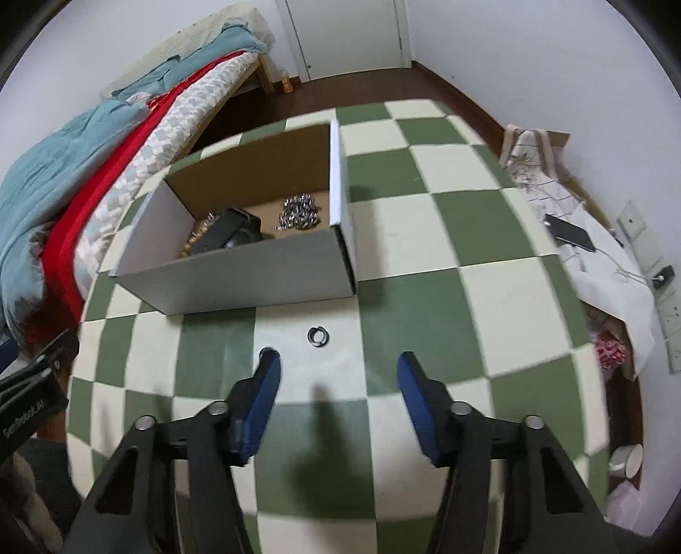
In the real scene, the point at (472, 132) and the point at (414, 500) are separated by 374 millimetres, point to point.
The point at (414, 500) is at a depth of 111 millimetres.
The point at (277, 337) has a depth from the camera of 177 millimetres.
